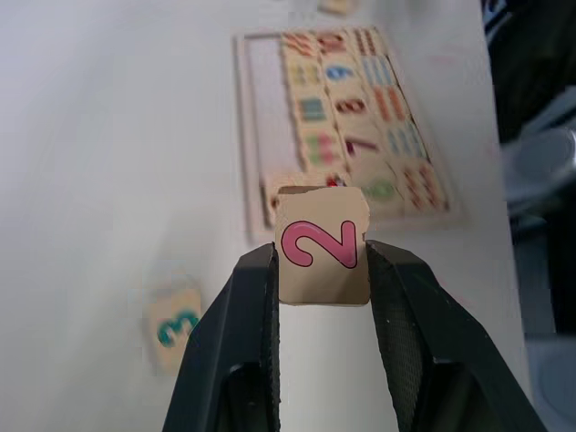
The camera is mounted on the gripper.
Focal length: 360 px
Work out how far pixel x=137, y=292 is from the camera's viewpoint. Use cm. 19.4
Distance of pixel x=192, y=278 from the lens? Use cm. 19.9
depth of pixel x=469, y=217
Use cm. 21.9
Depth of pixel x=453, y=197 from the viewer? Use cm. 22.6
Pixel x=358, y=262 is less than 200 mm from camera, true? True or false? true
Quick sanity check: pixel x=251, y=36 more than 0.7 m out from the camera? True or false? false
